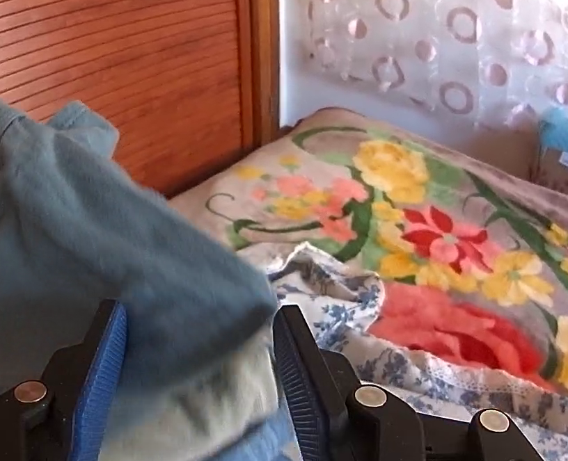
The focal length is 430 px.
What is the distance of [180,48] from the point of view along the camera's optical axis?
0.86 metres

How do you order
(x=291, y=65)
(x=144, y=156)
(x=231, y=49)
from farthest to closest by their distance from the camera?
1. (x=291, y=65)
2. (x=231, y=49)
3. (x=144, y=156)

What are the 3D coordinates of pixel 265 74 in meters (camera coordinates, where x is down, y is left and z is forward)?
(-0.442, 0.043, 1.168)

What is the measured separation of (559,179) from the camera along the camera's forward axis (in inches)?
52.50

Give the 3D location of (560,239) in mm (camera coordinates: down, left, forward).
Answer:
(33, -658, 857)

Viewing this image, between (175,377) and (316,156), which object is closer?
(175,377)

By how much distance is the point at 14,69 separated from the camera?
1.826 feet

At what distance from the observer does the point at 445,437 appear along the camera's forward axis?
7.4cm

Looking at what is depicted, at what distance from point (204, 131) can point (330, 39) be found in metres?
1.09

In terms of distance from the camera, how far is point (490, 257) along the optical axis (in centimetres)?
82.5

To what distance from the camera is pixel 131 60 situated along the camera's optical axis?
0.76 meters

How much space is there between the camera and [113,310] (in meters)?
0.11

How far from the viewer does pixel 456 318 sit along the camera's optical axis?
2.272ft

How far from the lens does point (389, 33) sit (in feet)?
5.47

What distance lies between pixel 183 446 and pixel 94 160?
0.11 m

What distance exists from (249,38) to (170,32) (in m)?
0.28

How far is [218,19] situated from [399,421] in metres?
1.01

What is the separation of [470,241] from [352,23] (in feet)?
4.15

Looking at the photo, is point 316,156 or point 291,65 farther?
point 291,65

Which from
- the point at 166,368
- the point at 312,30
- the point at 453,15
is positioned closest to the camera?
the point at 166,368

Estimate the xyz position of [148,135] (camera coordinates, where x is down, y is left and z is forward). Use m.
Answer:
(-0.207, 0.290, 0.880)

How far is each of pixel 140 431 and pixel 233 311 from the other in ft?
0.15

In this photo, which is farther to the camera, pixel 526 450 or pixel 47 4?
pixel 47 4
